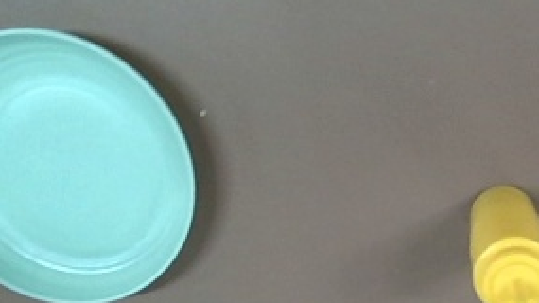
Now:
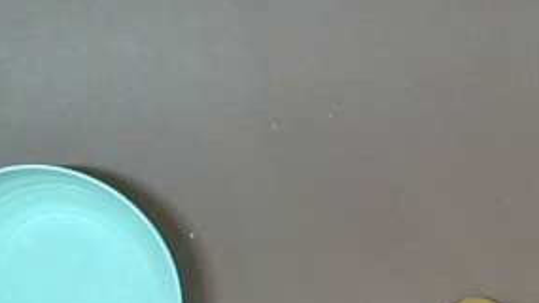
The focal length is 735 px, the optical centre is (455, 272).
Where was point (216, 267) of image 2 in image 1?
[229, 148]
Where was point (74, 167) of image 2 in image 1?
[73, 33]
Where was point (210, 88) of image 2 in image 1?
out of view
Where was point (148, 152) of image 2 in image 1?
[154, 18]
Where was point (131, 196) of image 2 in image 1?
[136, 66]
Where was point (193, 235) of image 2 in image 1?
[205, 112]
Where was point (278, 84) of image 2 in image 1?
out of view
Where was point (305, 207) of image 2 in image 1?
[325, 83]
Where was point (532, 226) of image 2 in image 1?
out of view
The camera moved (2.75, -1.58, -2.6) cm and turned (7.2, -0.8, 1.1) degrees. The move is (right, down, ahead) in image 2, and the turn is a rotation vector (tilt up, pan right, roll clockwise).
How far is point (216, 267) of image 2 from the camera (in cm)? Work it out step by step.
Same point in image 1: (229, 148)
Lens distortion: small
Without the rotation = (229, 148) rotated by (-7.2, 0.8, -1.1) degrees = (242, 246)
Parallax in x = 242 − 216 = 26 px
Pixels from centre = 242 − 455 = -213 px
Depth = (focal length × move right − pixels from centre × move ahead) / parallax = (735 × 2.75 − (-213) × (-2.6)) / 26 = (2021.25 − 553.8) / 26 = 1467.45 / 26 = 56.4 cm
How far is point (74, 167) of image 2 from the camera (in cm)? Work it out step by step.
Same point in image 1: (73, 33)
Lens distortion: small
Without the rotation = (73, 33) rotated by (-7.2, 0.8, -1.1) degrees = (94, 140)
Parallax in y = 140 − 167 = -27 px
Pixels from centre = 140 − 272 = -132 px
Depth = (focal length × move down − pixels from centre × move ahead) / parallax = (735 × (-1.58) − (-132) × (-2.6)) / (-27) = (-1161.3 − 343.2) / (-27) = -1504.5 / (-27) = 55.7 cm
